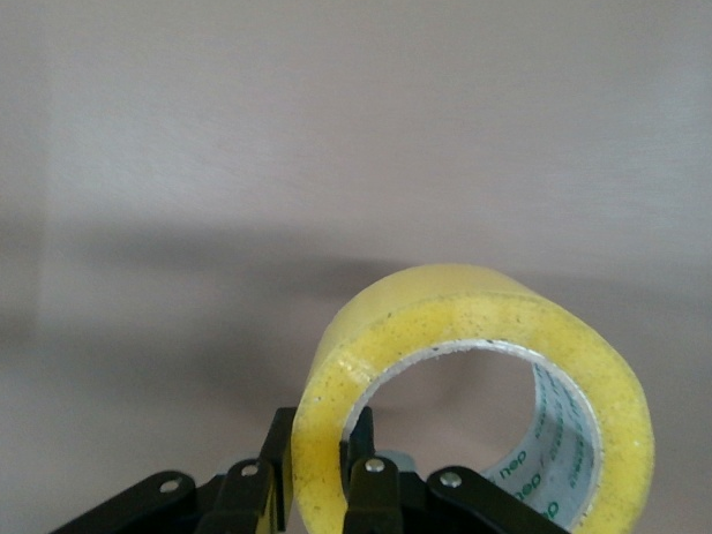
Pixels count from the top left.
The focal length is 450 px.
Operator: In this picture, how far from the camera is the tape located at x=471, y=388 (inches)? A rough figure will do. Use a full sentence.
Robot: The distance between the camera and the tape located at x=471, y=388 comes out to 11 in.
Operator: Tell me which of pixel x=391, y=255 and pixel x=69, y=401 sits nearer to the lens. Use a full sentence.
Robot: In this photo, of pixel x=391, y=255 and pixel x=69, y=401, the one closer to the camera is pixel x=391, y=255.
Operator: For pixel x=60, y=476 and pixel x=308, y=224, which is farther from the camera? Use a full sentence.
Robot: In terms of distance to the camera, between pixel x=60, y=476 and pixel x=308, y=224 the larger belongs to pixel x=60, y=476.
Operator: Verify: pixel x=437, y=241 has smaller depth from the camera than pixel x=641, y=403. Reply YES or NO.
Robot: NO.
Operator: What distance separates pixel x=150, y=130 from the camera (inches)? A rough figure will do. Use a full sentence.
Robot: The picture puts pixel x=150, y=130 at a depth of 12 in.
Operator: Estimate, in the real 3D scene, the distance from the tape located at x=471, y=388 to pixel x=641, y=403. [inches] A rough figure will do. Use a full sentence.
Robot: Taking depth into account, the tape located at x=471, y=388 and pixel x=641, y=403 are 6 in apart.
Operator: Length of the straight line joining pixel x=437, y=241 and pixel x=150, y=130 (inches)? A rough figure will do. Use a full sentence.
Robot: Measured in 3D, the distance from pixel x=437, y=241 to pixel x=150, y=130 is 8 in.
